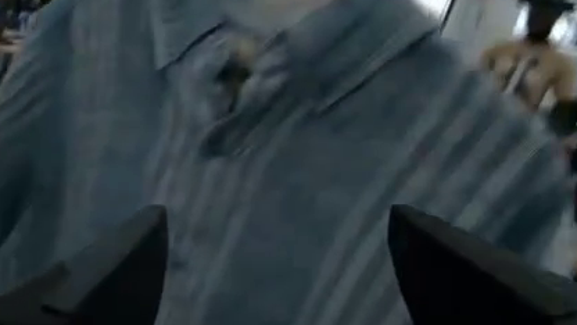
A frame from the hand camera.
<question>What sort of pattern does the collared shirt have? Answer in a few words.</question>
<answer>Lighter lengthwise stripes</answer>
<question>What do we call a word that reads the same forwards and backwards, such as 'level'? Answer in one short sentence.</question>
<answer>It is called a palindrome.</answer>
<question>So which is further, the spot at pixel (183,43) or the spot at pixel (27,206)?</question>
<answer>The spot at pixel (27,206).</answer>
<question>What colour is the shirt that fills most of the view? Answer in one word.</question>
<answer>Blue</answer>
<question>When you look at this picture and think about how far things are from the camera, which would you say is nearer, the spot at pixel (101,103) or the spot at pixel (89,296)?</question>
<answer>The spot at pixel (89,296).</answer>
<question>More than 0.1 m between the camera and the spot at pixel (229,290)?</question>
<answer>Yep.</answer>
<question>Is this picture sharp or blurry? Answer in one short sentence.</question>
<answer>The picture is blurry, as if something was moving.</answer>
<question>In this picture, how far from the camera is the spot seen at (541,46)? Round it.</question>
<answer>2.40 m.</answer>
